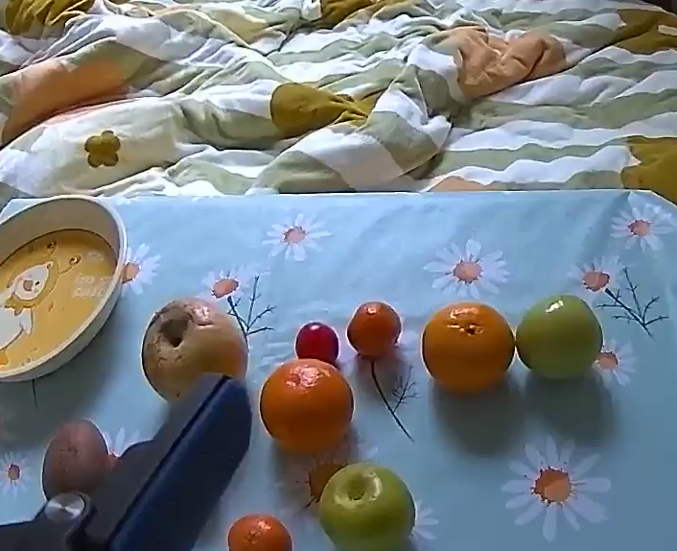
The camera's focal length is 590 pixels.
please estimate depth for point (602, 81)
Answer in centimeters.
88.5 cm
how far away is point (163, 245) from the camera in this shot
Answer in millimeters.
510 mm
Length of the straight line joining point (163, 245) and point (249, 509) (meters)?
0.255 m
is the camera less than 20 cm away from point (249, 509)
no
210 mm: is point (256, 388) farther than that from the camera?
yes
